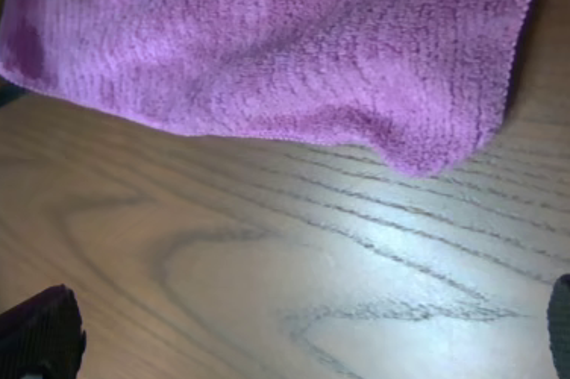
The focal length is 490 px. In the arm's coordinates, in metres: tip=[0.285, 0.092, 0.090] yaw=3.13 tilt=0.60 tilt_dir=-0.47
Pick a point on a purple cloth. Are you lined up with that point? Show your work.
Purple cloth: pixel (272, 3)
Spot straight below the gripper: (451, 190)
Error right in the picture: about -0.080 m
Error up in the picture: about 0.071 m
Picture right, in the arm's axes = (cos(yaw), sin(yaw)) = (cos(3.13), sin(3.13)) = (-1.000, 0.012)
Picture up, in the arm's axes = (-sin(yaw), cos(yaw)) = (-0.012, -1.000)
Move = error right * picture right + error up * picture up = -0.080 * (-1.000, 0.012) + 0.071 * (-0.012, -1.000) = (0.079, -0.072) m
New position = tip + move = (0.285, 0.092) + (0.079, -0.072) = (0.364, 0.020) m
Length of the move = sqrt(0.079^2 + (-0.072)^2) = 0.107 m
Lined up (within 0.02 m)? 0.107 >= 0.02, so no
